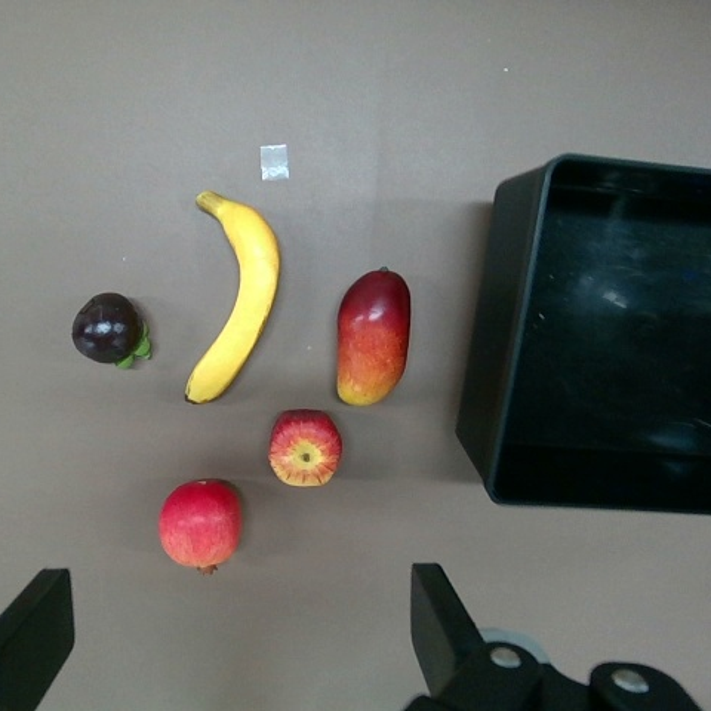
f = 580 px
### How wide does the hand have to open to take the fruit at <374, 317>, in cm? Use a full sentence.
Width-wise, the fruit at <374, 317> comes in at 5.9 centimetres.

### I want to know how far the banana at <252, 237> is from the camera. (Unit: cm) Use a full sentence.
From where the picture was taken, the banana at <252, 237> is about 49.0 centimetres away.

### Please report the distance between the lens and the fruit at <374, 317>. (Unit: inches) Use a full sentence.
The distance from the camera to the fruit at <374, 317> is 18.8 inches.

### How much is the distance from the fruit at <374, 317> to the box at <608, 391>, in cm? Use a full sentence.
The 3D distance between the fruit at <374, 317> and the box at <608, 391> comes to 24.9 centimetres.

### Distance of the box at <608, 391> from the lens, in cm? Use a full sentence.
In this image, the depth of the box at <608, 391> is roughly 53.9 centimetres.

